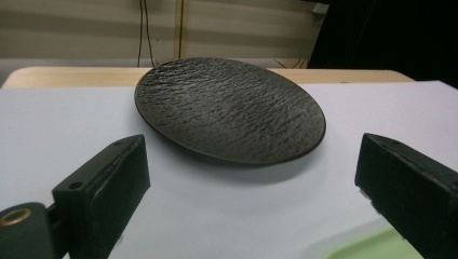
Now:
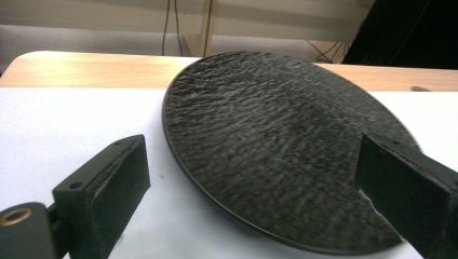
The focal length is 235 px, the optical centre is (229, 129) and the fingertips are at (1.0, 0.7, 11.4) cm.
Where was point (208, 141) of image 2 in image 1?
[169, 113]
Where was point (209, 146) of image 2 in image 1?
[169, 115]
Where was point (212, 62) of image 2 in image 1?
[172, 65]
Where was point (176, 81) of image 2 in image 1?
[145, 77]
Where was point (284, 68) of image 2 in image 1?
[230, 68]
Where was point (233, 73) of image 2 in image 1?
[190, 73]
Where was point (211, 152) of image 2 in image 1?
[170, 119]
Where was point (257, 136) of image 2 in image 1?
[206, 111]
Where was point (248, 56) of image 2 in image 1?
[202, 61]
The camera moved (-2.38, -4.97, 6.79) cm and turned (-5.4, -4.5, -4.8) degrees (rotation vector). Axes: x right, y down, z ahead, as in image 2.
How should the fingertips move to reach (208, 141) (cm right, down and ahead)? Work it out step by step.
Same point in image 1: (169, 113)
Lens distortion: small
Corrected for the turn = (169, 113) rotated by (5.4, 4.5, 4.8) degrees = (190, 87)
Parallax in y = 87 - 141 = -54 px
Pixels from centre = 87 - 129 = -42 px
Depth = (focal length × move down - pixels from centre × move ahead) / parallax = (235 × (-4.97) - (-42) × 6.79) / (-54) = (-1167.95 - (-285.18)) / (-54) = -882.77 / (-54) = 16.3 cm
Right of the camera = (x - centre x) × depth / focal length = (208 - 229) × 16.3 / 235 = -1.5 cm
Down from the camera = (y - centre y) × depth / focal length = (141 - 129) × 16.3 / 235 = 0.8 cm
Offset = (right, down, depth) - fingertips = (-1.5, 0.8, 16.3) - (1.0, 0.7, 11.4) = (-2.5, 0.1, 4.9) cm
Between the fingers? no
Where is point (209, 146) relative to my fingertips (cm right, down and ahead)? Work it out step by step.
Same point in image 1: (169, 115)
Lens distortion: small
Corrected for the turn = (169, 115) rotated by (5.4, 4.5, 4.8) degrees = (190, 89)
Parallax in y = 89 - 146 = -57 px
Pixels from centre = 89 - 129 = -40 px
Depth = (focal length × move down - pixels from centre × move ahead) / parallax = (235 × (-4.97) - (-40) × 6.79) / (-57) = (-1167.95 - (-271.6)) / (-57) = -896.35 / (-57) = 15.7 cm
Right of the camera = (x - centre x) × depth / focal length = (209 - 229) × 15.7 / 235 = -1.3 cm
Down from the camera = (y - centre y) × depth / focal length = (146 - 129) × 15.7 / 235 = 1.1 cm
Offset = (right, down, depth) - fingertips = (-1.3, 1.1, 15.7) - (1.0, 0.7, 11.4) = (-2.3, 0.4, 4.3) cm
Between the fingers? no
